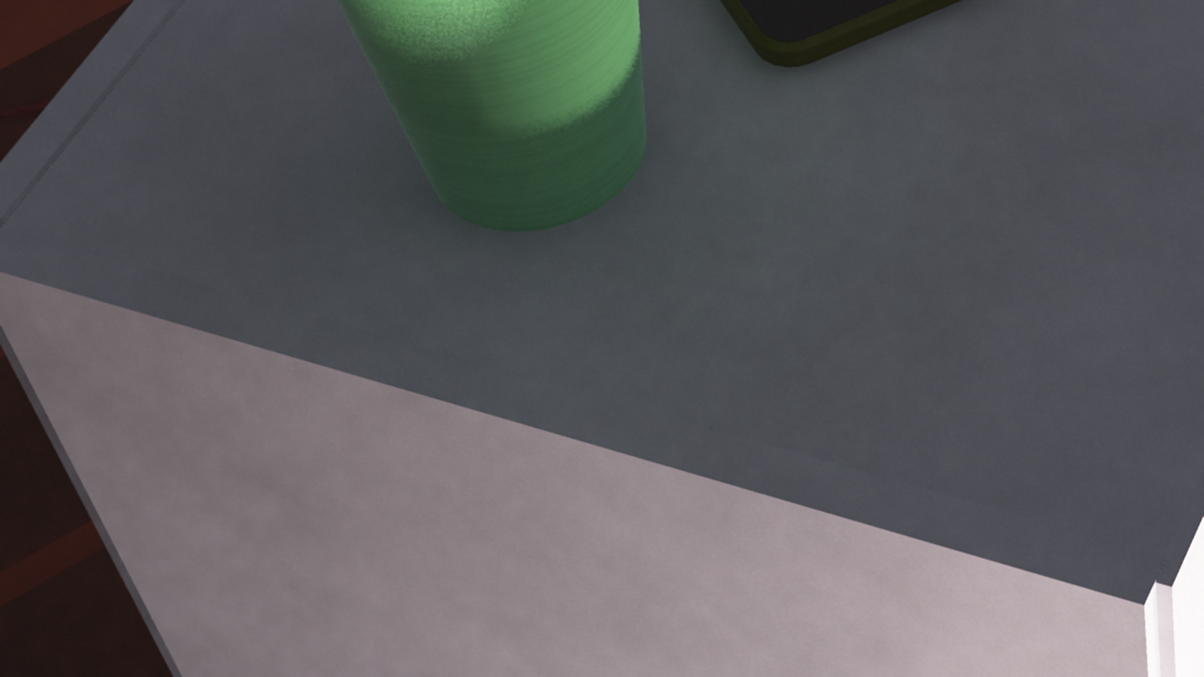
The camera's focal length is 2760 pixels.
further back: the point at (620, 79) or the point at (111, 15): point at (111, 15)
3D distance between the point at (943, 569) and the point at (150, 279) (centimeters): 21
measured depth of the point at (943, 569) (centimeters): 58
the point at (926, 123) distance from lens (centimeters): 66
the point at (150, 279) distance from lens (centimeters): 67
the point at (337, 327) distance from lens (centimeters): 65
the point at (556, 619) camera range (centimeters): 68
